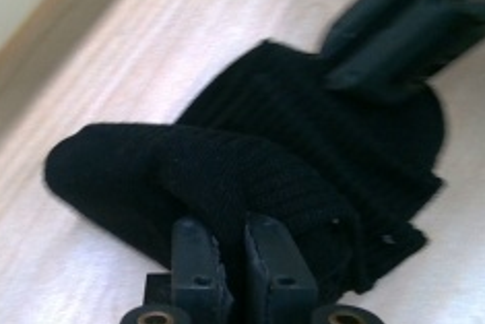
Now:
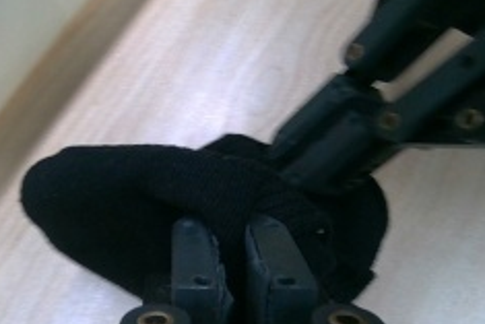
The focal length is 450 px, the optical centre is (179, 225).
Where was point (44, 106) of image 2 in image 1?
[62, 34]
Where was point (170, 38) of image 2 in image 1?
out of view
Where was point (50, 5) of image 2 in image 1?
out of view
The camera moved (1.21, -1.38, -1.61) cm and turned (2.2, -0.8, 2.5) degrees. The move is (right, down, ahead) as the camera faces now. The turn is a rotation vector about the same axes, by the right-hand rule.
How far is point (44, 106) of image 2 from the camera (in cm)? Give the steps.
Same point in image 1: (62, 34)
Lens distortion: small
Without the rotation = (62, 34) rotated by (-2.2, 0.8, -2.5) degrees = (63, 60)
Parallax in y = 60 − 106 = -46 px
Pixels from centre = 60 − 225 = -165 px
Depth = (focal length × move down − pixels from centre × move ahead) / parallax = (450 × (-1.38) − (-165) × (-1.61)) / (-46) = (-621 − 265.65) / (-46) = -886.65 / (-46) = 19.3 cm
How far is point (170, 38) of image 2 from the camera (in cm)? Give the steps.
Same point in image 1: out of view, so can't triangulate
Depth ≈ 19.8 cm
